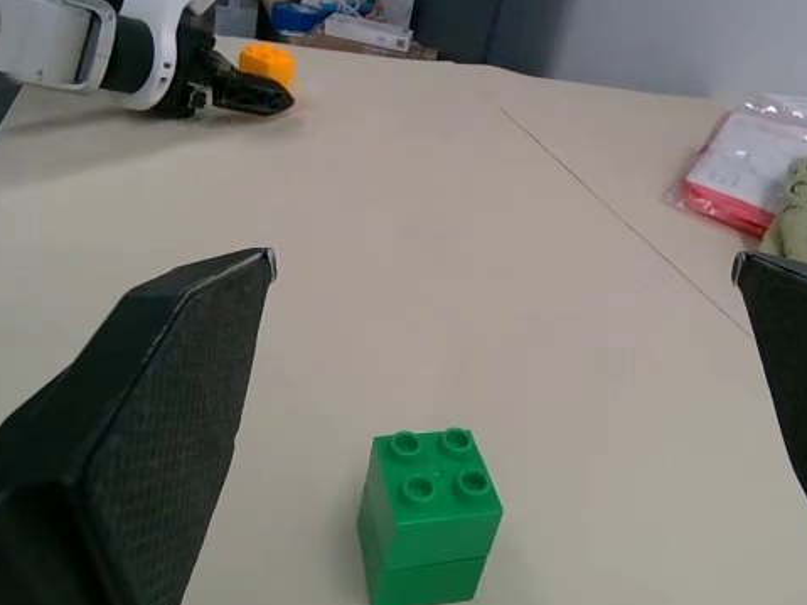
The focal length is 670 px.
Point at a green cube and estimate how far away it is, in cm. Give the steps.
Pixel: (428, 514)
Edges: (425, 434), (441, 564)
Size in the image = sqrt((441 - 425)**2 + (564 - 434)**2) = 131 px
Physical size ~ 3.6 cm
Depth = focal length * physical size / size in the image = 670 * 3.6 / 131 = 18.4 cm
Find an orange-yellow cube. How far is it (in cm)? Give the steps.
Pixel: (270, 61)
Edges: (241, 51), (296, 73)
Size in the image = sqrt((296 - 241)**2 + (73 - 51)**2) = 59 px
Physical size ~ 4.4 cm
Depth = focal length * physical size / size in the image = 670 * 4.4 / 59 = 50.0 cm
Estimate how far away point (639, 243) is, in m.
0.455
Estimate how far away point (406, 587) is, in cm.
18.8
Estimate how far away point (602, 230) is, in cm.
46.1
